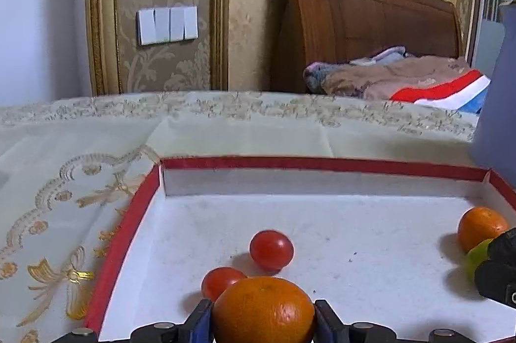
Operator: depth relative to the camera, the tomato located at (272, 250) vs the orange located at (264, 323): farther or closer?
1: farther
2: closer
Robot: 1: farther
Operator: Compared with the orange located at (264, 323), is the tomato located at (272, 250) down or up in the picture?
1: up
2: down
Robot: 1: up
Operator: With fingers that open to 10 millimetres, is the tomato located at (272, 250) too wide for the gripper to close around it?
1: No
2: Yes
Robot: 2: Yes
